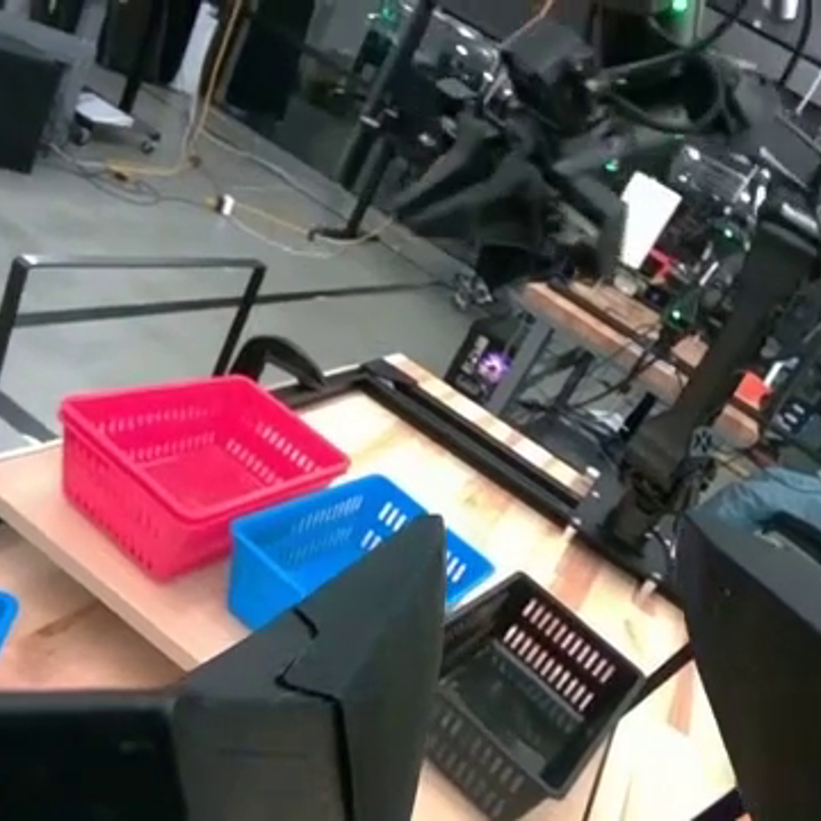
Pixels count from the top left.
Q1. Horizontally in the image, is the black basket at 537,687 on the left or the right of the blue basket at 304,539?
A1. right

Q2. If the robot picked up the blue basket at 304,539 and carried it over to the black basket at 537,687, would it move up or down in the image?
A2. down

